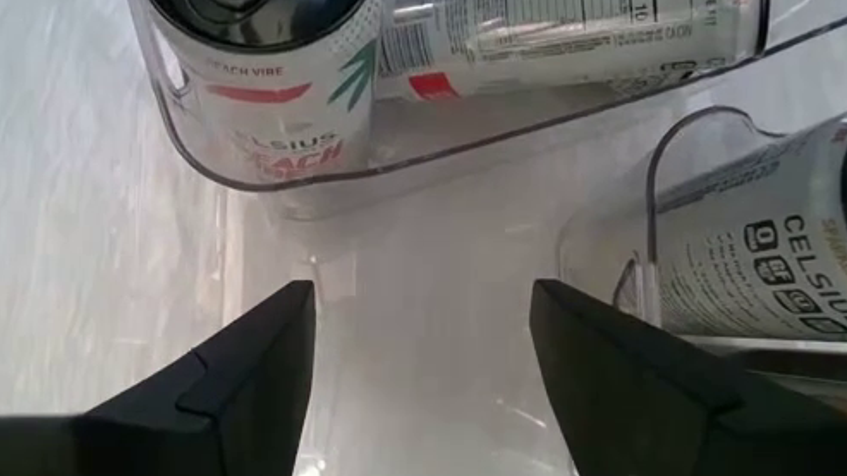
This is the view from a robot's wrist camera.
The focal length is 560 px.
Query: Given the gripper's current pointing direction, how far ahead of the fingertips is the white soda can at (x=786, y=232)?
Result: roughly 22 mm
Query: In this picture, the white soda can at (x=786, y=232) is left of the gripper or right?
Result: right
